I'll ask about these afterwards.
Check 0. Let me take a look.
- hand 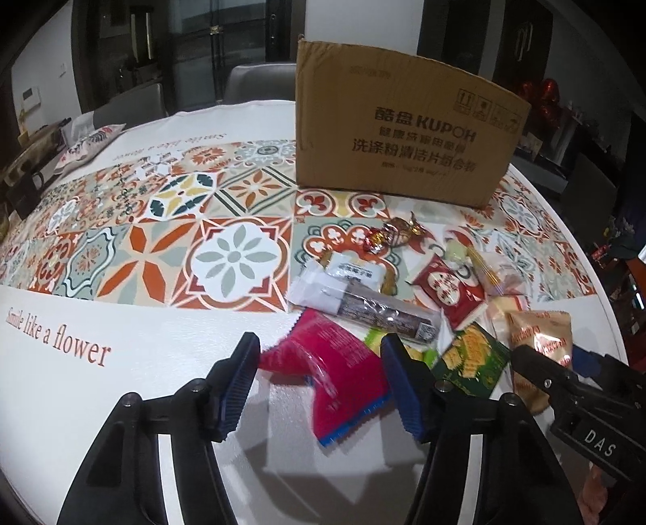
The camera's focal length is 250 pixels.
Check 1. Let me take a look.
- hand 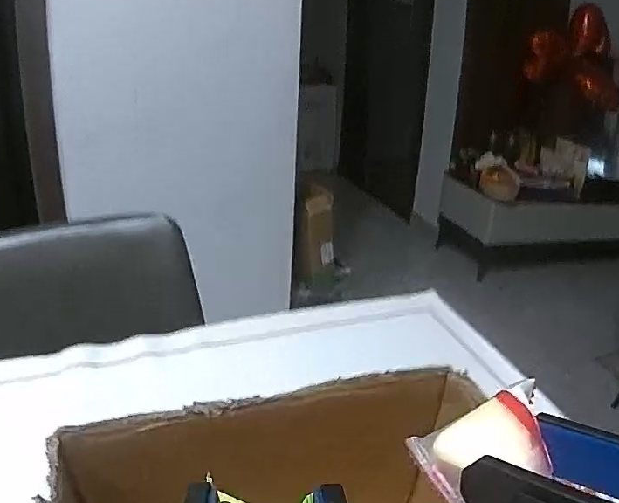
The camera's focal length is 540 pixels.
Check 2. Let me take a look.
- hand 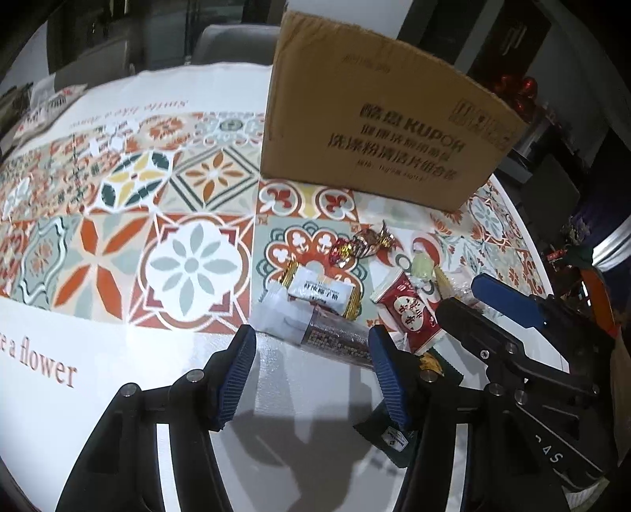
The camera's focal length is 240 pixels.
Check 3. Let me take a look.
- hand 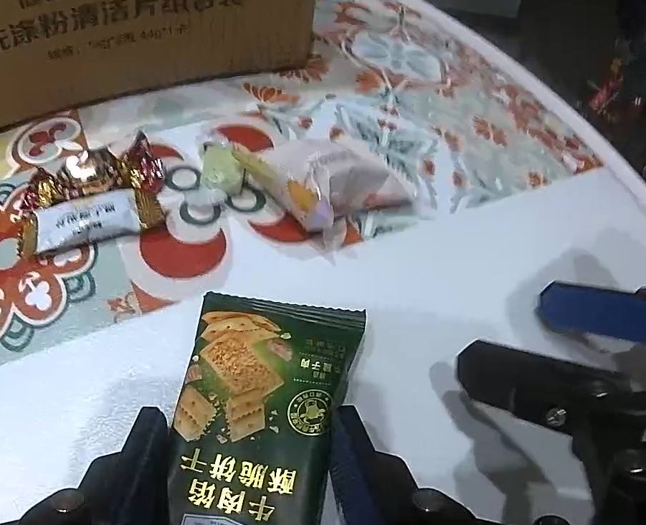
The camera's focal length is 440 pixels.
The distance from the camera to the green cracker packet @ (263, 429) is 11.0 centimeters.
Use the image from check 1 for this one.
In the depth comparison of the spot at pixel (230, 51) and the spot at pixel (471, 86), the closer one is the spot at pixel (230, 51).
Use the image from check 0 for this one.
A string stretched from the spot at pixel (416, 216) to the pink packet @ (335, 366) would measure 18.4 centimeters.
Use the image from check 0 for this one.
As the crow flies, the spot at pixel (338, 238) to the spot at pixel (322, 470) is 17.1 centimeters.
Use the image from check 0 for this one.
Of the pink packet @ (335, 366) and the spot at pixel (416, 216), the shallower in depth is the pink packet @ (335, 366).
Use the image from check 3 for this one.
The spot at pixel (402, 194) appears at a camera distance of 18.8 centimeters.
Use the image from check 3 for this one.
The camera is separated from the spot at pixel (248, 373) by 11.9 centimeters.
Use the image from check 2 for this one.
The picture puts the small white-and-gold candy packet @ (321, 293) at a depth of 16.1 centimeters.
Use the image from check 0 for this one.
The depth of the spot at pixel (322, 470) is 10.3 centimeters.
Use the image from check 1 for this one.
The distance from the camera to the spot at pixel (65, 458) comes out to 23.3 centimeters.
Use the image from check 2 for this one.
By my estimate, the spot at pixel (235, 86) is 32.2 centimeters from the camera.
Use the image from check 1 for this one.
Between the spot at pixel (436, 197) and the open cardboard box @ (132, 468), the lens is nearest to the open cardboard box @ (132, 468).
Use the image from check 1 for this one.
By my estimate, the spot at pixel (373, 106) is 321.8 centimeters from the camera.
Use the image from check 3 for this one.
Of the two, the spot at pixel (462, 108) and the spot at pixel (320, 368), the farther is the spot at pixel (462, 108).
